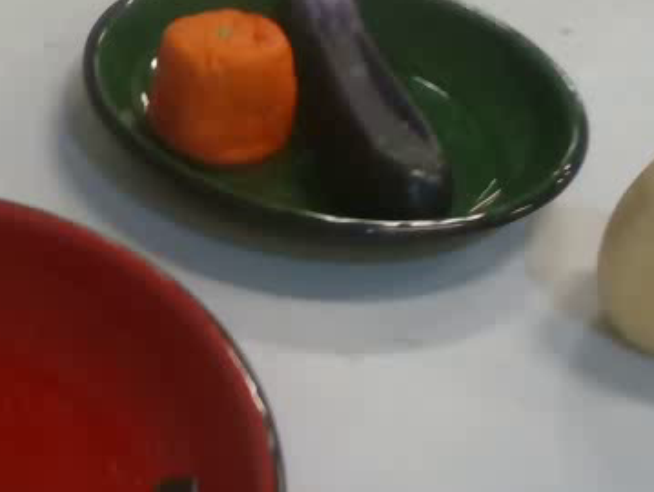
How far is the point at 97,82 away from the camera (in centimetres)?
46.3

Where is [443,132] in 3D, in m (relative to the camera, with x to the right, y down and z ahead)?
(0.055, -0.054, 0.536)

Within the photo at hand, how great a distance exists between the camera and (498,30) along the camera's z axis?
56.2cm

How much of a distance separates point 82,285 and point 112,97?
120 mm

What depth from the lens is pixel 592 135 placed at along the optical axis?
56.2cm

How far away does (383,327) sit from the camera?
42.2 centimetres

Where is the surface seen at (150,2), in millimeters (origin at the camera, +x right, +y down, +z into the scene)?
(-84, -116, 528)

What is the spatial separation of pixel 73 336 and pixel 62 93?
173mm

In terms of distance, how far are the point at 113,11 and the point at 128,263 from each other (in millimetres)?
182

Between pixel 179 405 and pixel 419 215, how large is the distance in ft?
0.465

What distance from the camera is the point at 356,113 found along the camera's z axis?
1.525 feet

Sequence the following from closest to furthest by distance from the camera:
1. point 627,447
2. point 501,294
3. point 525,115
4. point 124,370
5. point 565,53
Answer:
1. point 124,370
2. point 627,447
3. point 501,294
4. point 525,115
5. point 565,53

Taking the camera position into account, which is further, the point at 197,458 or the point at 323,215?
the point at 323,215

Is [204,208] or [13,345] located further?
[204,208]

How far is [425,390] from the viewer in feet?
1.308

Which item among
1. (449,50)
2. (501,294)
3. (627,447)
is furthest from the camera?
(449,50)

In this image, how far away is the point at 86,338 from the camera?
1.213ft

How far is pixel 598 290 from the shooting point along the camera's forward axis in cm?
43.6

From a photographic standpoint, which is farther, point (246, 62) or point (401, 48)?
point (401, 48)

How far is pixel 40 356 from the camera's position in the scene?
1.205ft

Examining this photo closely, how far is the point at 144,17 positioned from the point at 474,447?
0.265 m

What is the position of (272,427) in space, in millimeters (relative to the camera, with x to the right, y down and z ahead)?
(-16, 54, 327)

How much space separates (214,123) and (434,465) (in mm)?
178
